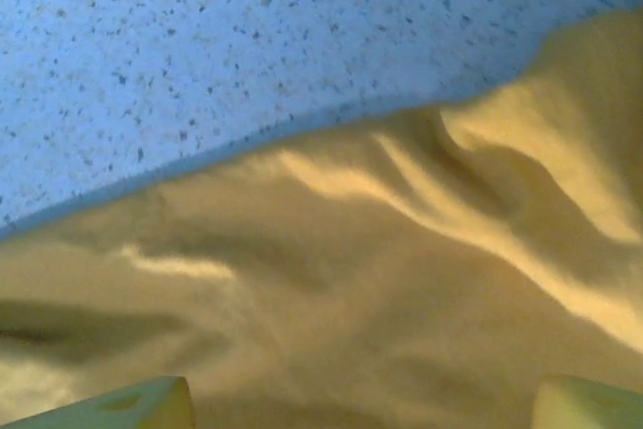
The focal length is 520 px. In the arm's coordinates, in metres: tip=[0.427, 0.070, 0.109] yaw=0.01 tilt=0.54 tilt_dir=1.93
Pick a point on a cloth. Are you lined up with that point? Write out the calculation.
Cloth: at (366, 291)
Spot straight below the gripper: (413, 320)
Gap right in the image: about -0.017 m
Gap up in the image: about 0.010 m
Image right, in the arm's axes = (cos(yaw), sin(yaw)) = (cos(0.01), sin(0.01)) = (1.000, 0.010)
Image up, in the arm's axes = (-sin(yaw), cos(yaw)) = (-0.010, 1.000)
Move = gap right * image right + gap up * image up = -0.017 * (1.000, 0.010) + 0.010 * (-0.010, 1.000) = (-0.017, 0.010) m
Goal = tip + move = (0.427, 0.070) + (-0.017, 0.010) = (0.410, 0.080) m
Length of the move = sqrt((-0.017)^2 + 0.010^2) = 0.01972 m
Lined up (within 0.02 m)? 0.01972 < 0.02, so yes
